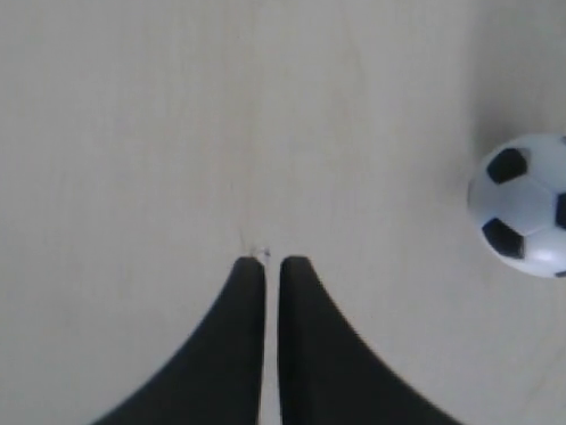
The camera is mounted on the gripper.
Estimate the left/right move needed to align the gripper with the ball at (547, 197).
6.0 centimetres to the right

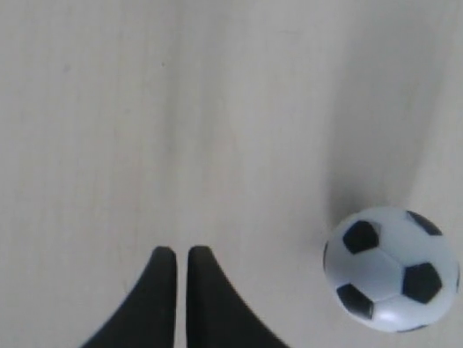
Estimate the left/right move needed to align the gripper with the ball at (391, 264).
5.3 centimetres to the right

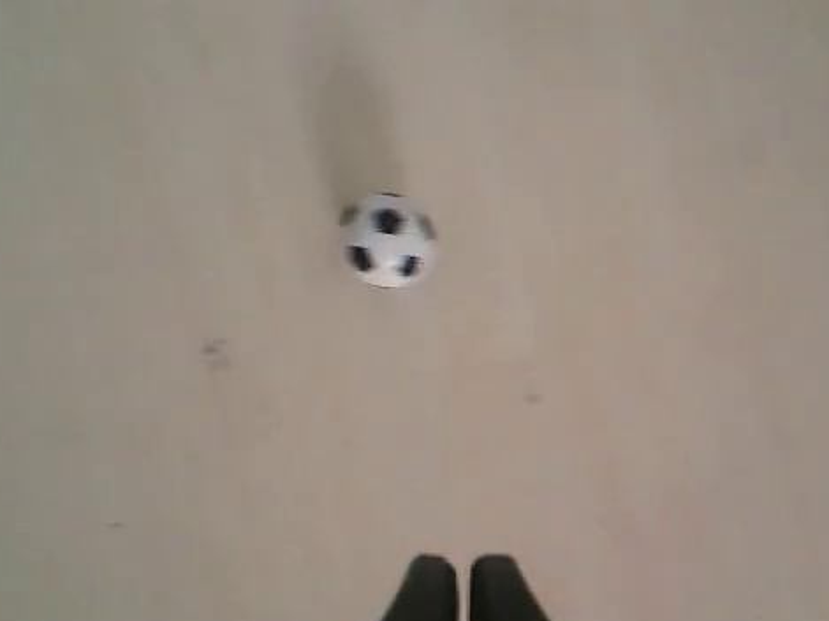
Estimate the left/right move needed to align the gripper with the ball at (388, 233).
2.9 centimetres to the left

